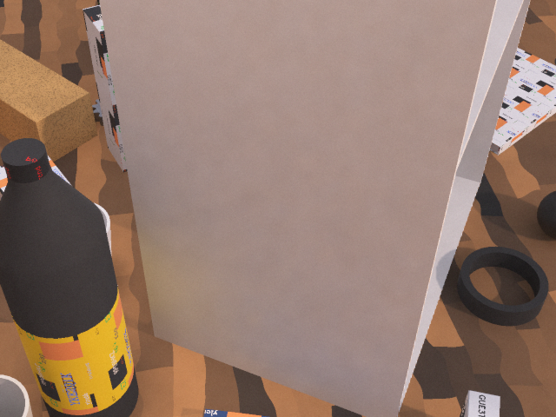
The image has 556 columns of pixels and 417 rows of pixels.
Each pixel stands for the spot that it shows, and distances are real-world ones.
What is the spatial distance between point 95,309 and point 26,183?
0.126 metres

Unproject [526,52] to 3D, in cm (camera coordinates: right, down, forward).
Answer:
(38.6, -24.2, 116.9)

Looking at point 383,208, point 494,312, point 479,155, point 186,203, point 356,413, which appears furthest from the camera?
point 479,155

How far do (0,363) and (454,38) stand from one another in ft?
1.858

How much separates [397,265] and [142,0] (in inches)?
10.48

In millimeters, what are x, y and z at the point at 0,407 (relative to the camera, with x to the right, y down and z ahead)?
(-238, 171, 646)

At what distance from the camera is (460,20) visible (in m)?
0.423

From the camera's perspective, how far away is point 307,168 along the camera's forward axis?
1.784ft

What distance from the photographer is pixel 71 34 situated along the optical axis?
1.212m

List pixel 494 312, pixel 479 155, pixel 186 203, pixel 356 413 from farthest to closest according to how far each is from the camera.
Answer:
pixel 479 155 > pixel 494 312 > pixel 356 413 > pixel 186 203

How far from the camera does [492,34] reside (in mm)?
620

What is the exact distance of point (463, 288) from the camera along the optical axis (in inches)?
32.28

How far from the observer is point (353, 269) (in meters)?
0.596

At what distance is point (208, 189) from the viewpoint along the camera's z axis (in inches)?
23.75

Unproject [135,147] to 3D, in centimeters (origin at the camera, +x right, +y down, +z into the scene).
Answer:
(-11.4, -4.9, 60.5)

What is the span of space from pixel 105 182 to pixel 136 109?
403 millimetres

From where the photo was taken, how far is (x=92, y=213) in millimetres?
572

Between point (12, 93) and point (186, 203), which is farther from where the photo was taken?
point (12, 93)

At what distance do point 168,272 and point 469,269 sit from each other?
339 mm

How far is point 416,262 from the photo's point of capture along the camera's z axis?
56.2 centimetres

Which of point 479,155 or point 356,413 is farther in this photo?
point 479,155

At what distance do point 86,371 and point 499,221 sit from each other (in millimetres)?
531

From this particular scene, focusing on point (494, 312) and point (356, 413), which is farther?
point (494, 312)
